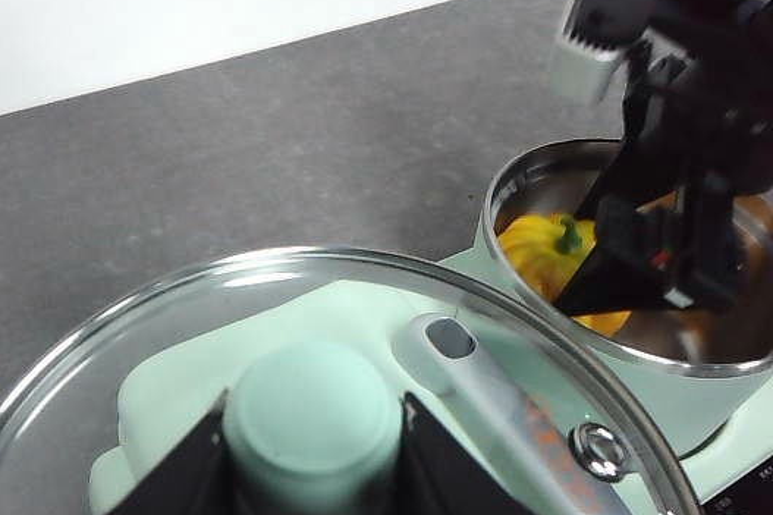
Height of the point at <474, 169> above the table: 0.0 cm
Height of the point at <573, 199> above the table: 11.8 cm
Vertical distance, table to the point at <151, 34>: 4.4 cm
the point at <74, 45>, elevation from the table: 5.0 cm
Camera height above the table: 36.5 cm
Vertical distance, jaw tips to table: 25.4 cm
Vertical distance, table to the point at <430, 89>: 0.0 cm
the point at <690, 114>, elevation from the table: 21.3 cm
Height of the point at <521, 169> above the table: 14.0 cm
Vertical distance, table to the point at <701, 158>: 19.8 cm
